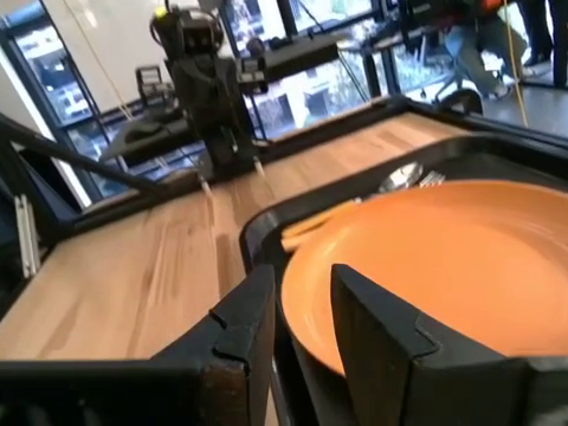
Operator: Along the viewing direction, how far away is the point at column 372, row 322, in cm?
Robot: Its depth is about 7 centimeters.
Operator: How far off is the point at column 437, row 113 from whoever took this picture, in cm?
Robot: It's about 66 centimeters away.
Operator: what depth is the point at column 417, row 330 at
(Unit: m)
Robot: 0.07 meters.
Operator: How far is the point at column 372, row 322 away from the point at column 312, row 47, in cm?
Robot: About 116 centimeters, straight-line.
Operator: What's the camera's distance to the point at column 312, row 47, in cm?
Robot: Approximately 112 centimeters.
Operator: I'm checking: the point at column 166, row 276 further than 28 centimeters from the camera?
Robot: yep
